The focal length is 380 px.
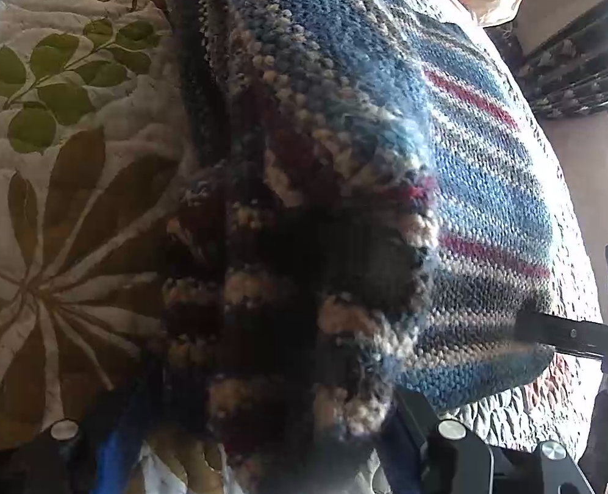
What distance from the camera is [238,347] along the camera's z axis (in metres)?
0.091

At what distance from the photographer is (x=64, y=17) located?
127mm

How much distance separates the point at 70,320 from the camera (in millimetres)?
100

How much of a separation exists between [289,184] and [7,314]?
0.306ft

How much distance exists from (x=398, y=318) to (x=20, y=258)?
0.367 feet

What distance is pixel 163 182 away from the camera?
136 millimetres

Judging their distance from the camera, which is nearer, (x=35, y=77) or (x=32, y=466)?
(x=32, y=466)

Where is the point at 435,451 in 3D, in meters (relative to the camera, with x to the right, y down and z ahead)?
(0.030, 0.044, 0.070)

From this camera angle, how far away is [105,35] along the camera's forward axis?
13.9 centimetres

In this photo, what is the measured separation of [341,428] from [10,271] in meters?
0.107

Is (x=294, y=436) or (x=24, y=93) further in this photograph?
(x=24, y=93)

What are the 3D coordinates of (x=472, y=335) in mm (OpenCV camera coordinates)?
(77, 38, 153)

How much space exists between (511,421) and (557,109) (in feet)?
8.117

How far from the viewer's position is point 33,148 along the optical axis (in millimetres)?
106

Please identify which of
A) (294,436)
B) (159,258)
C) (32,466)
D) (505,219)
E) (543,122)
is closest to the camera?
(32,466)

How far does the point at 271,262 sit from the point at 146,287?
55mm

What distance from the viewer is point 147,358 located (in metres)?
0.113

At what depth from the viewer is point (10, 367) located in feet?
0.272

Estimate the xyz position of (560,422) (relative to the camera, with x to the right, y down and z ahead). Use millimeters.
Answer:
(256, 161, 270)

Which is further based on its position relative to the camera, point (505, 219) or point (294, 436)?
point (505, 219)

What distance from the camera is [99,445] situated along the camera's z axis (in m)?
0.064

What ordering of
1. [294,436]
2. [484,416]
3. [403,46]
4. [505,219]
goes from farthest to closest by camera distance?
[484,416] > [505,219] > [403,46] > [294,436]

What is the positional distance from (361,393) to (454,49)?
9.25 inches
